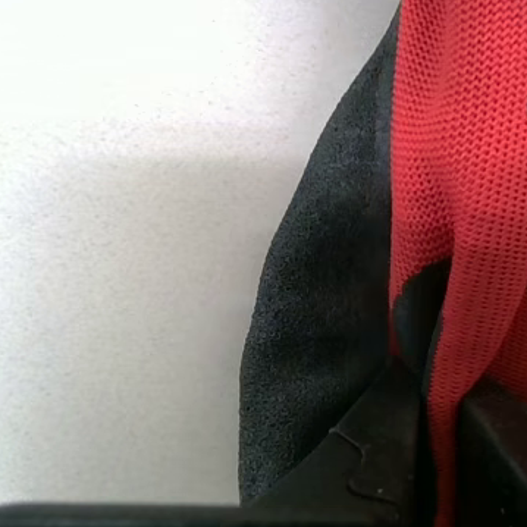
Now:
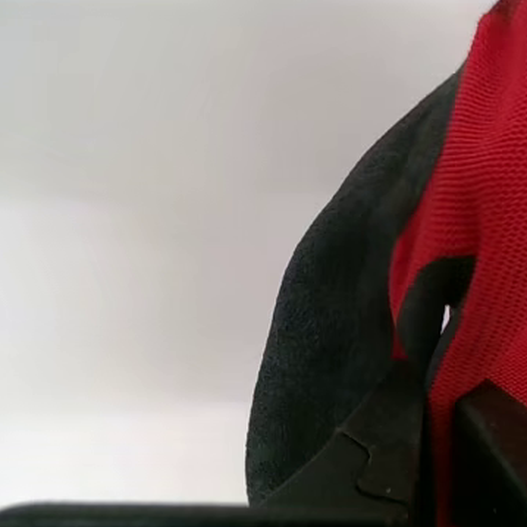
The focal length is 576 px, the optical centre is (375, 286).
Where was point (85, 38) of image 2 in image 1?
out of view
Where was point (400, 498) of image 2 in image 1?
on the gripper
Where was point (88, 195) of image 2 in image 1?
out of view
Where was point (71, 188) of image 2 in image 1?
out of view
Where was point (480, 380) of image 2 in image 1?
on the gripper
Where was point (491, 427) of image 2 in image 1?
on the gripper
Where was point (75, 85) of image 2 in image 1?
out of view
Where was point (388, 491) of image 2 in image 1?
on the gripper
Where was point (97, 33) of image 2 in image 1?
out of view
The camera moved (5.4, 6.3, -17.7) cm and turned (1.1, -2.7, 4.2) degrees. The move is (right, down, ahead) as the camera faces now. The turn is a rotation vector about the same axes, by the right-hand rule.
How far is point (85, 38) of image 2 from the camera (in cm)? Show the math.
Match in image 1: out of view, so can't triangulate
Depth ≈ 22.3 cm
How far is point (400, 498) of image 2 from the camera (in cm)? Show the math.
Match in image 1: it moves with the camera, so can't triangulate
Depth ≈ 5.8 cm
